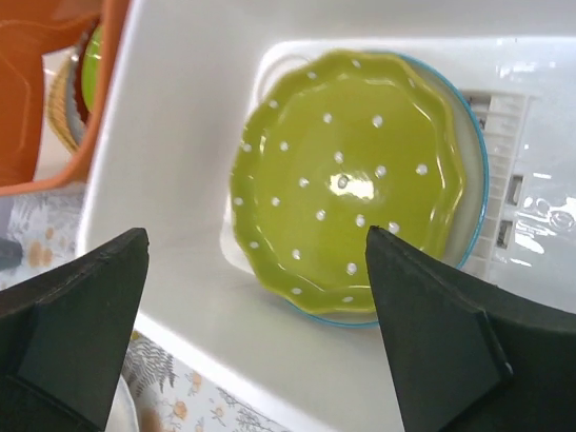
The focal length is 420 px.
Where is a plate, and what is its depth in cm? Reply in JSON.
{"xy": [350, 148], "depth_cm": 31.2}
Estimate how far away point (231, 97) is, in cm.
41.4
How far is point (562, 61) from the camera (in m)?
0.28
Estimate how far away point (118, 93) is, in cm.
32.1
